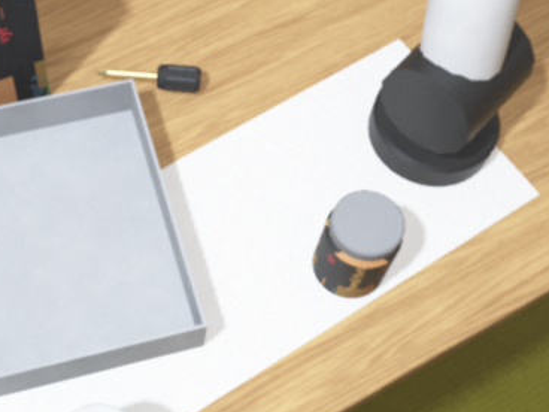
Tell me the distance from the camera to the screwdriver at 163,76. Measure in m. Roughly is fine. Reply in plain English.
The depth is 0.93 meters.

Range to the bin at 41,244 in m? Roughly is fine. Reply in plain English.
Roughly 0.85 meters from the viewpoint.

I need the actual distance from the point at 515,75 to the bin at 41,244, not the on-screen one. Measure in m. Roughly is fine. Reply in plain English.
0.44 meters or so.

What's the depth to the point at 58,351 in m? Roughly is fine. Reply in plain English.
Roughly 0.81 meters.

